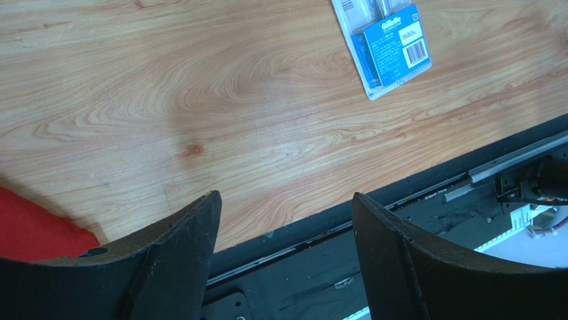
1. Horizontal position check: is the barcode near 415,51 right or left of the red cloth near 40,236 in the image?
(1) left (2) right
2
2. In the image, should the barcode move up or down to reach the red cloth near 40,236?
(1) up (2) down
2
